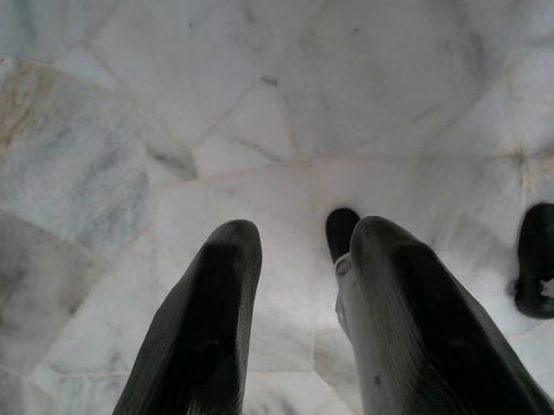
The spot at (x=488, y=103) lies at roughly 61.7 centimeters from the camera.
By my estimate, the spot at (x=359, y=171) is 64.4 centimeters from the camera.
In the real scene, the spot at (x=226, y=44) and the spot at (x=150, y=154) are separated by 25.7 centimeters, point to point.
The spot at (x=226, y=44) is at a depth of 66.5 centimeters.
By my estimate, the spot at (x=491, y=186) is 62.0 centimeters from the camera.
Seen from the camera, the spot at (x=150, y=154) lies at a depth of 69.6 centimeters.
The spot at (x=505, y=130) lies at roughly 61.5 centimeters from the camera.
The spot at (x=149, y=132) lies at roughly 69.4 centimeters from the camera.
